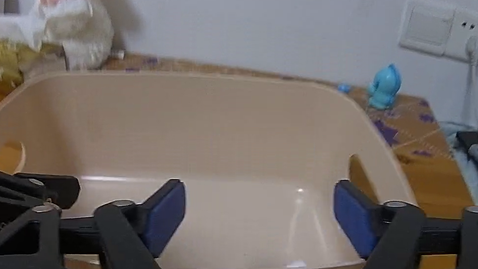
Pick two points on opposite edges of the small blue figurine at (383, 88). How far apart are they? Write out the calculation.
Actual size ≈ 7.5 cm
Edge pixels: (376, 108), (393, 64)
Apparent size = √((393 − 376)² + (108 − 64)²) = 47 px
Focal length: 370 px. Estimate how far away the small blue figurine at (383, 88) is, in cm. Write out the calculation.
Depth = focal length × actual size ÷ apparent size = 370 × 7.5 ÷ 47 = 59.0 cm
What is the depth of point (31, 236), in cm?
7.5
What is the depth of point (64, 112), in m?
0.317
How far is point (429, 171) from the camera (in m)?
0.429
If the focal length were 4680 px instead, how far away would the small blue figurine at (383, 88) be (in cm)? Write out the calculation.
Depth = focal length × actual size ÷ apparent size = 4680 × 7.5 ÷ 47 = 746.8 cm
